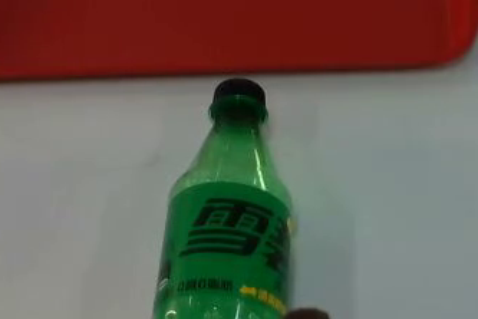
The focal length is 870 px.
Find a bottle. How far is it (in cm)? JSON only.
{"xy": [220, 293], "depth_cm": 37.3}
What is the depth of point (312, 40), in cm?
55.1
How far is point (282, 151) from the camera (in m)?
0.50
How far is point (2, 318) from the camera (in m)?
0.44
